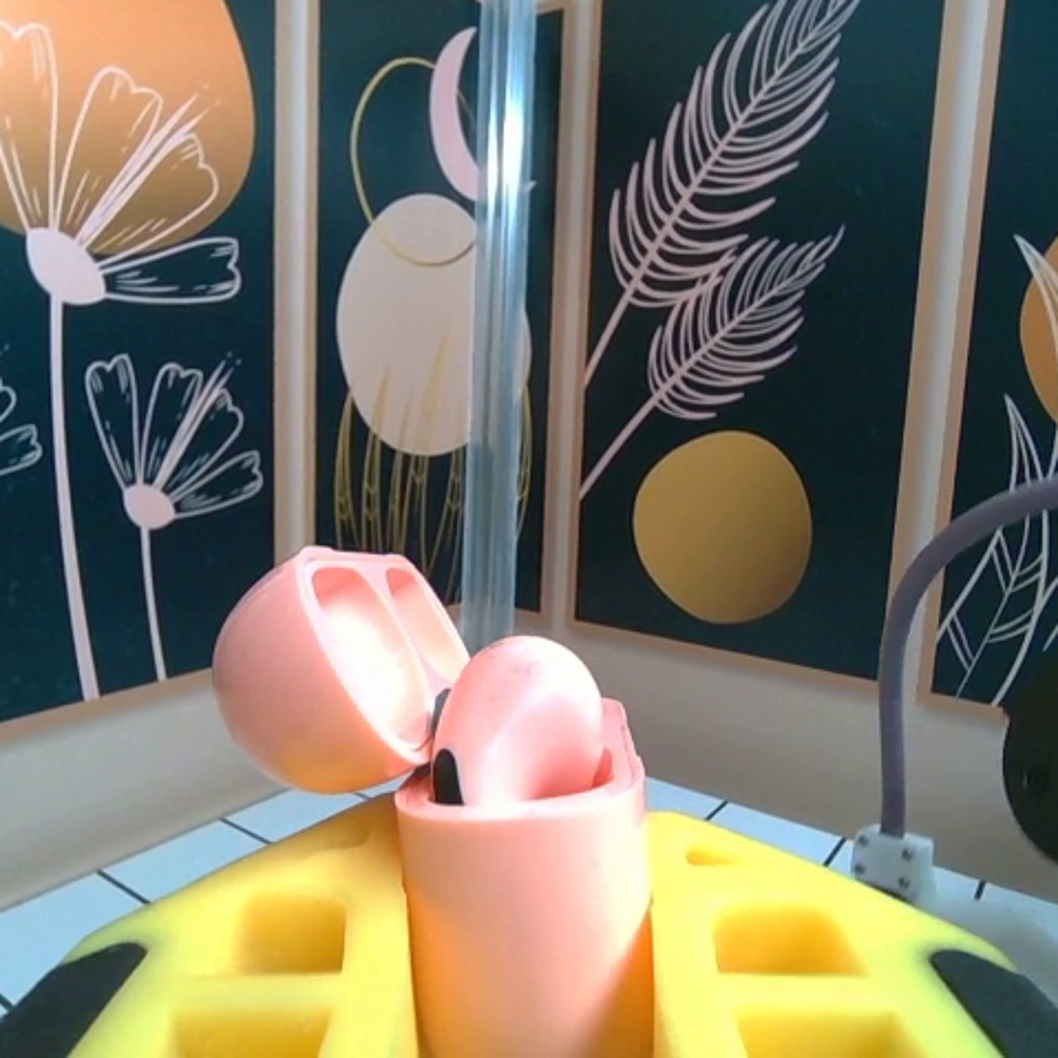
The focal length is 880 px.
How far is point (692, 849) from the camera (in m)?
0.080
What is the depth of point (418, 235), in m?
0.834
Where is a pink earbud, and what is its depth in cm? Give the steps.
Pixel: (517, 736)
Endpoints: (436, 721), (601, 721)
Size in the image = 601 - 436 = 165 px
Real size ~ 1.4 cm
Distance = focal length * real size / size in the image = 880 * 1.4 / 165 = 7.5 cm
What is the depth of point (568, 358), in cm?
89.1
